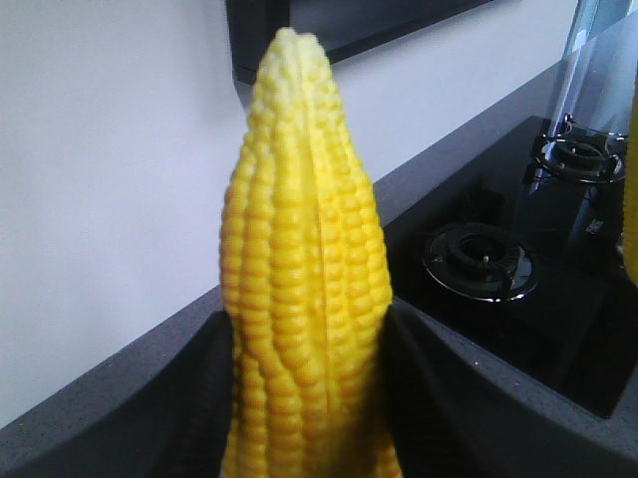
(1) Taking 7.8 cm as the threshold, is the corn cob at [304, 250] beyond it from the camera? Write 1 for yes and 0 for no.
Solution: 1
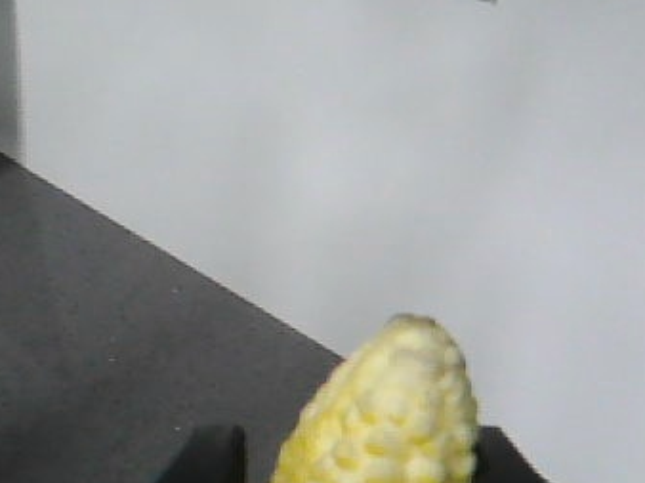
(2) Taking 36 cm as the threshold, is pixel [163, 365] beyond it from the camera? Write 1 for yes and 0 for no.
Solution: 1
